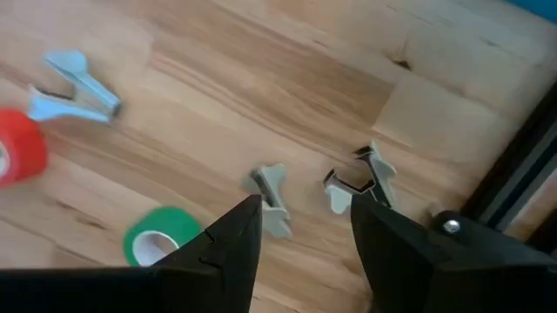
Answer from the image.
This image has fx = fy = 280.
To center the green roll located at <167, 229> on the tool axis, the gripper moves 10.4 centimeters left and 7.8 centimeters down.
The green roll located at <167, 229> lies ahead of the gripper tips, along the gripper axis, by 9.6 centimeters.
